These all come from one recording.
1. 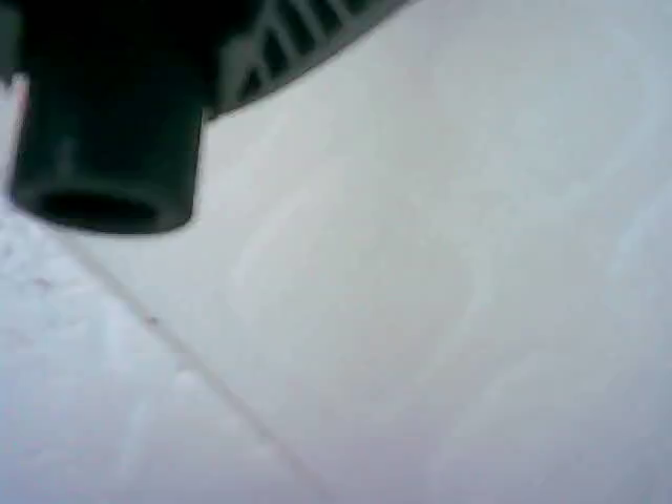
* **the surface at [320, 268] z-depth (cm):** 27
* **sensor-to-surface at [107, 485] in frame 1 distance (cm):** 28
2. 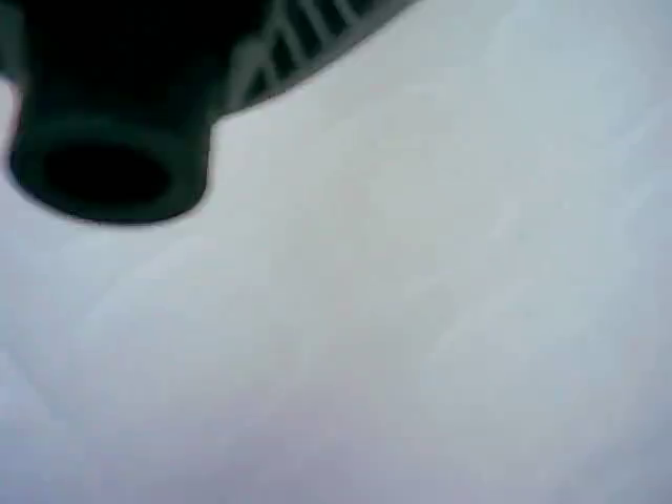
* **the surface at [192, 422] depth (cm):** 30
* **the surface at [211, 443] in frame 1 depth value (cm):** 28
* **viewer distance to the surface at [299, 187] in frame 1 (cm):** 27
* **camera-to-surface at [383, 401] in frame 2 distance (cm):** 30
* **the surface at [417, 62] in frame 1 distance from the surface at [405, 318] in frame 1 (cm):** 14
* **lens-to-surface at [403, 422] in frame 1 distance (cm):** 27
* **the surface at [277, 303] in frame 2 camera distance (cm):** 31
